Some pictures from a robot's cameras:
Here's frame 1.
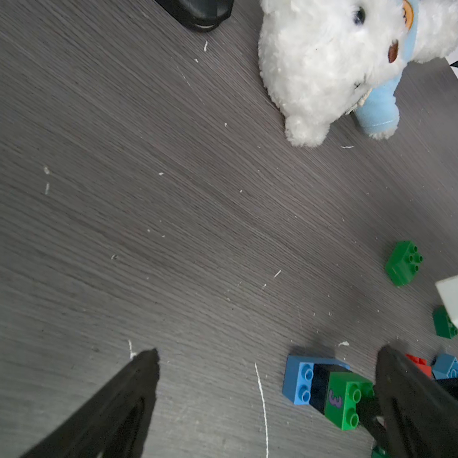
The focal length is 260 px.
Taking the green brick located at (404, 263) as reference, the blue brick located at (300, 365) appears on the left side in the photo.
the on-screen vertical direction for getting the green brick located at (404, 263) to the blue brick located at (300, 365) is down
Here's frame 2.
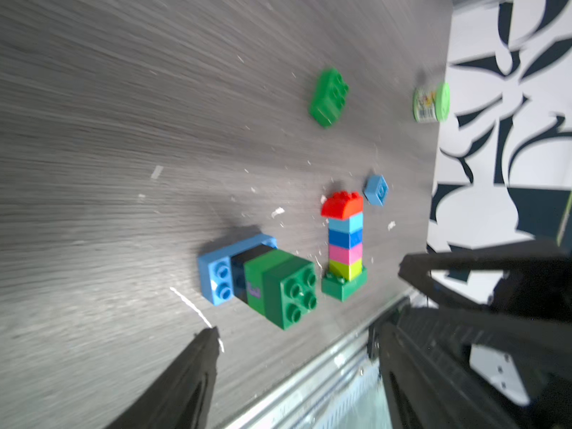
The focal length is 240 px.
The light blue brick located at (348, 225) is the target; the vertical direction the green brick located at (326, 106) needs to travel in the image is down.
